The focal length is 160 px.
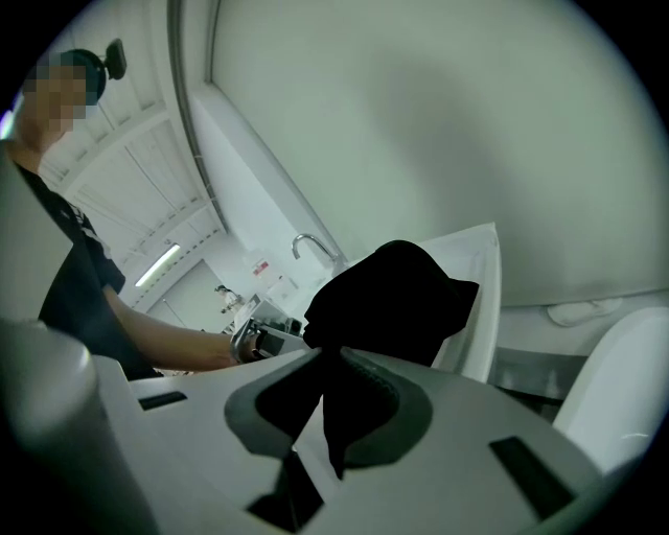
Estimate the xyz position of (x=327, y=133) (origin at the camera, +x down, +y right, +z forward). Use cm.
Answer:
(-48.8, -2.9, 46.8)

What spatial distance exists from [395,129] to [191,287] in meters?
5.28

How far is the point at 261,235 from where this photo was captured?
1449 millimetres

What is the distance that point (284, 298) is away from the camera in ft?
5.45

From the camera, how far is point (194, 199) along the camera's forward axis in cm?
203.9

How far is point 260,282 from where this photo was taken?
1.67m

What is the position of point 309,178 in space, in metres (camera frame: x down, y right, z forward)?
(-0.434, -0.124, 0.695)

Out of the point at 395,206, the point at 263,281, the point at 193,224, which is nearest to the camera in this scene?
the point at 395,206

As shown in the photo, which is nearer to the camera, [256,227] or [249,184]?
[249,184]

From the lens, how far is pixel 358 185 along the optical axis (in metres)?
0.55

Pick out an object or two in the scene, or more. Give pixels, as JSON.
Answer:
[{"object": "bag", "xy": [391, 297]}]

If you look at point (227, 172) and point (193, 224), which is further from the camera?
point (193, 224)

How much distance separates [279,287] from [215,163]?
1.40 metres

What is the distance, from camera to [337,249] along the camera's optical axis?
903mm

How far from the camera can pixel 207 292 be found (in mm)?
3567

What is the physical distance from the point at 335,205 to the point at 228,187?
1.27 meters

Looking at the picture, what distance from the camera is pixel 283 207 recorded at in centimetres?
79.1

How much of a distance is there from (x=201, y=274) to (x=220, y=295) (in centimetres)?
82.3
